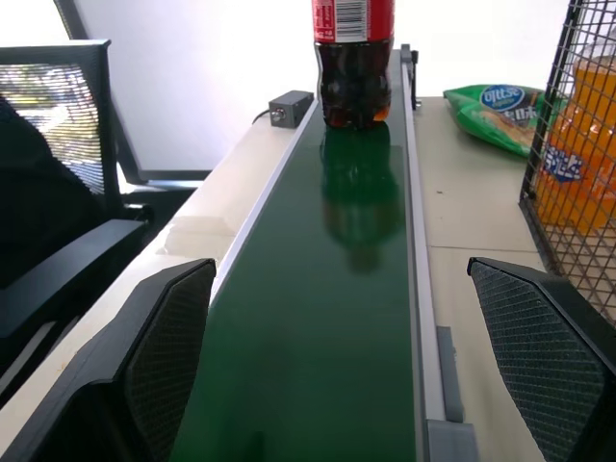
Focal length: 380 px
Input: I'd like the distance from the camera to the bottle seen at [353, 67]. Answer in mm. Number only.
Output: 287
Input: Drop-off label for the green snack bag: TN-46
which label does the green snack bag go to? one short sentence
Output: The green snack bag goes to TN-46.
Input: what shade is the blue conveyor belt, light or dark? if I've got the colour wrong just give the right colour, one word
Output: Green
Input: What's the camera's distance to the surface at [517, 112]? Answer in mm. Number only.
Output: 466
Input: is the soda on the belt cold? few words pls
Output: Can't tell from a photo.
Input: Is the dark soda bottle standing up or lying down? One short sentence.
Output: The bottle is standing upright.
